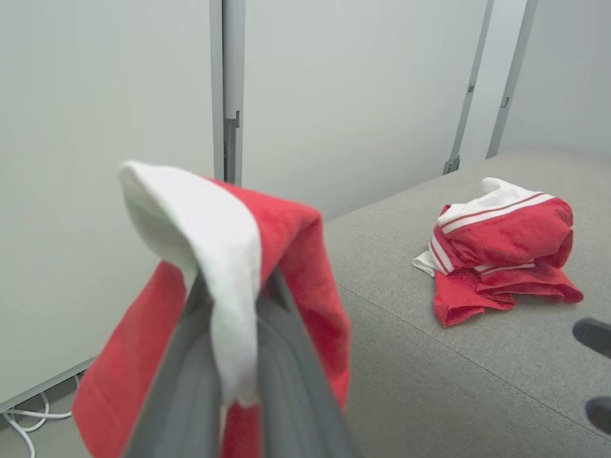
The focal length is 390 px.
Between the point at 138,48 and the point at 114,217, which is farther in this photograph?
the point at 114,217

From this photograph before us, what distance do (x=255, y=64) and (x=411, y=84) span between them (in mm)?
615

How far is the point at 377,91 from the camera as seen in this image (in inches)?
42.79

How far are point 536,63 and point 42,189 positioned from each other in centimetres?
145.0

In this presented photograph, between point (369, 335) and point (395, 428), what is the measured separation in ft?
0.38

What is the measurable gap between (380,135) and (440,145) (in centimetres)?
41.6

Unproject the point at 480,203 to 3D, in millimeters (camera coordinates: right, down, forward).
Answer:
(217, -33, 520)

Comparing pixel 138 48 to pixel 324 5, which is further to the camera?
pixel 324 5

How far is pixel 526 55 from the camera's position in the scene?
1330mm

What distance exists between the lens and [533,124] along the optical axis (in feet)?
4.53

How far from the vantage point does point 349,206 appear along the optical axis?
120.9 centimetres

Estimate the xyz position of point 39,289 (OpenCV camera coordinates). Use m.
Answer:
(-0.435, 0.100, 0.581)

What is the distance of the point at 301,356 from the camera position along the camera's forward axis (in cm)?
6.9

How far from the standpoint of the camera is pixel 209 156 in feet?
2.47

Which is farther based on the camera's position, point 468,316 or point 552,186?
point 552,186

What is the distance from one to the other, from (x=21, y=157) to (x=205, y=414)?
23.64 inches

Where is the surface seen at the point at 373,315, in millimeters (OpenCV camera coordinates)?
(85, 109, 511)

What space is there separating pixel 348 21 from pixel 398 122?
40.4 cm

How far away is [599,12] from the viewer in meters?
1.17

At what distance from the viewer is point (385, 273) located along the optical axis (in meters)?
0.55

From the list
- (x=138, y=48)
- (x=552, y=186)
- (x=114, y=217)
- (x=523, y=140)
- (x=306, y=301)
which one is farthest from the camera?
(x=523, y=140)

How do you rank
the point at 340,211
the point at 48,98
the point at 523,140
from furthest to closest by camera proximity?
1. the point at 523,140
2. the point at 340,211
3. the point at 48,98

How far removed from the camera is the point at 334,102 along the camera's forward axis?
3.195 feet
